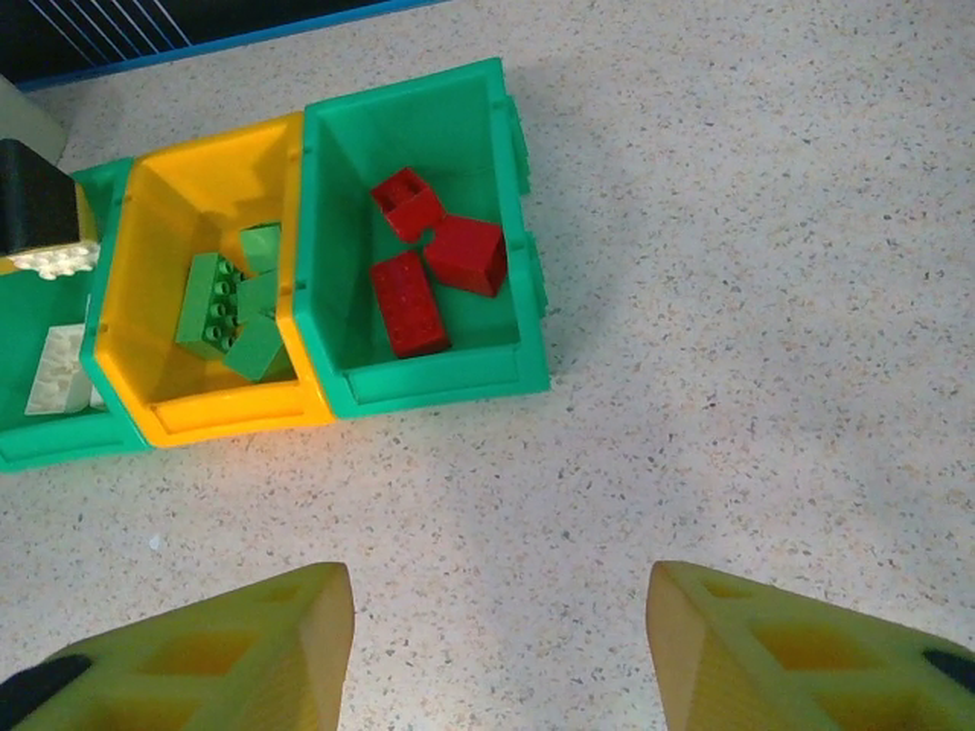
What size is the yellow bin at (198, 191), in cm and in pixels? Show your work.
True size ≈ 18.1 cm
Opposite edges: (189, 142), (219, 436)
Size in the image = √((219 − 189)² + (436 − 142)²) = 296 px
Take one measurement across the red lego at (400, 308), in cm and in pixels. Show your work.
True size ≈ 3.1 cm
Opposite edges: (382, 315), (433, 297)
Size in the image = √((433 − 382)² + (315 − 297)²) = 54 px
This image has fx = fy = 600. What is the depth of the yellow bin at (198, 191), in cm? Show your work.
Depth = focal length × true size / size in the image = 600 × 18.1 / 296 = 36.7 cm
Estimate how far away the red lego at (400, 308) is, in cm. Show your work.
Depth = focal length × true size / size in the image = 600 × 3.1 / 54 = 34.4 cm
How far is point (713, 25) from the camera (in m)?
0.400
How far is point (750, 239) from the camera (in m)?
0.341
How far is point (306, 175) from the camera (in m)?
0.328
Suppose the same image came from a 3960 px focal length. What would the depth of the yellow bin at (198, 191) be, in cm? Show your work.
Depth = focal length × true size / size in the image = 3960 × 18.1 / 296 = 242.1 cm
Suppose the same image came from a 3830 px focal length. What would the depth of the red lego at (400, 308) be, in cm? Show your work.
Depth = focal length × true size / size in the image = 3830 × 3.1 / 54 = 219.9 cm
